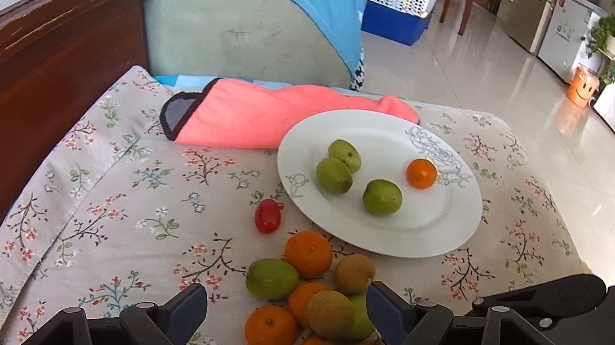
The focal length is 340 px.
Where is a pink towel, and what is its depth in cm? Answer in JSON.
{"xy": [234, 113], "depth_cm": 33.6}
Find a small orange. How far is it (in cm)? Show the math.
Pixel: (271, 329)
Edges: (244, 330), (297, 330)
Apparent span = 297 - 244 = 53 px
Physical span ≈ 3.1 cm
Depth = focal length * physical span / apparent span = 340 * 3.1 / 53 = 19.9 cm
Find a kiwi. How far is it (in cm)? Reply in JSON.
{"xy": [332, 313], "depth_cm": 18.0}
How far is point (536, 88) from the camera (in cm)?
156.3
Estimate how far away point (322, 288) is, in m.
0.208
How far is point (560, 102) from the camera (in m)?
1.518
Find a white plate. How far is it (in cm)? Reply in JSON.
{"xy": [436, 220], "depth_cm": 27.7}
